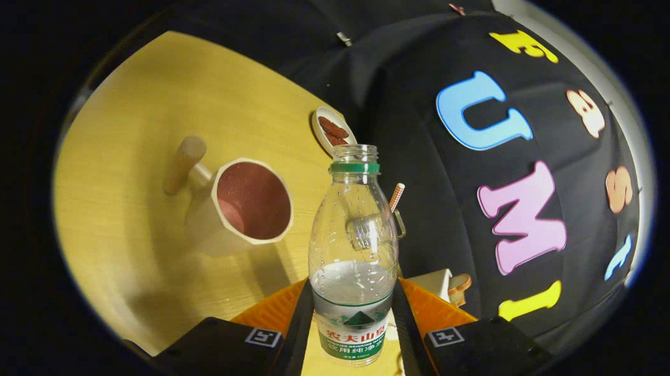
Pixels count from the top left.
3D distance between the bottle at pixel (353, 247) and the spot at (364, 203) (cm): 2.8
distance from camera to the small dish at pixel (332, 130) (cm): 61.3
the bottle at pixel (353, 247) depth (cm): 10.6
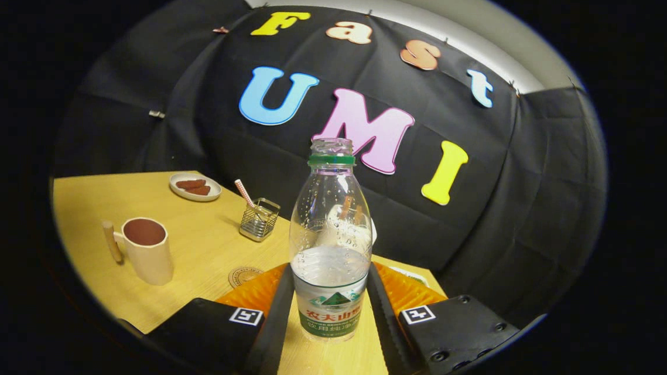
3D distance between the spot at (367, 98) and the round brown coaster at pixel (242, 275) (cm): 77.8
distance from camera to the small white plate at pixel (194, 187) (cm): 56.7
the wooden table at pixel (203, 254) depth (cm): 31.2
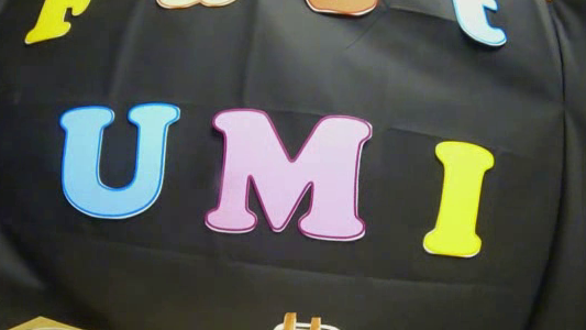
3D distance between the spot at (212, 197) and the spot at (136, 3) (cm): 66.8
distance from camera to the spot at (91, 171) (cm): 79.0
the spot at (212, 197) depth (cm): 77.1
